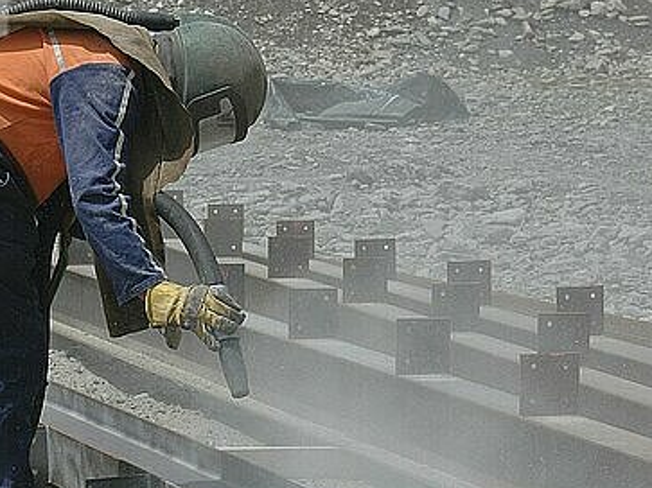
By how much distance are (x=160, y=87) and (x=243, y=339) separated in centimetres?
595

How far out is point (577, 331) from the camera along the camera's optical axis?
12653 millimetres

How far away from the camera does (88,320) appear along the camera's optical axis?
56.6 ft

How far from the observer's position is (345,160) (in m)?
26.3

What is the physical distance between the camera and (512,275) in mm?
17937

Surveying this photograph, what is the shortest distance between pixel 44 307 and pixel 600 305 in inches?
174

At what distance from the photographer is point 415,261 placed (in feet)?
62.0

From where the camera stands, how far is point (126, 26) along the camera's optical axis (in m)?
8.61

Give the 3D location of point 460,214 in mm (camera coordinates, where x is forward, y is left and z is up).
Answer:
(21062, -814, 179)

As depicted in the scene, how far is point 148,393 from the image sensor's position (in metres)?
14.8

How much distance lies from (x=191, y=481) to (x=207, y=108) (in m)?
1.87

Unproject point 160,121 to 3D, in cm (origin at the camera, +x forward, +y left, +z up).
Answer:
(855, 41, 30)

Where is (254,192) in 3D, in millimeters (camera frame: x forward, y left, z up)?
(24029, 496, 353)

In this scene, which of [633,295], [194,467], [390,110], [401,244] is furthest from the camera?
[390,110]

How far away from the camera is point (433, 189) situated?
2286 cm

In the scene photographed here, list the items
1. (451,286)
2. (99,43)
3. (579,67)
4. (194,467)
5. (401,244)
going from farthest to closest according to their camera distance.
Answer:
(579,67) > (401,244) > (451,286) > (194,467) > (99,43)

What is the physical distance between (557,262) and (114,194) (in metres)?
10.4

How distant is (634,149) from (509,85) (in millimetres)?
9461

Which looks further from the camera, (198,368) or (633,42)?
(633,42)

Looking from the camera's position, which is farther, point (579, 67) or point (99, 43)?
point (579, 67)

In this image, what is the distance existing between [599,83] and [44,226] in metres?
26.7

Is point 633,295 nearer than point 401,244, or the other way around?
point 633,295

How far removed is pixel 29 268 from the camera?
29.9ft
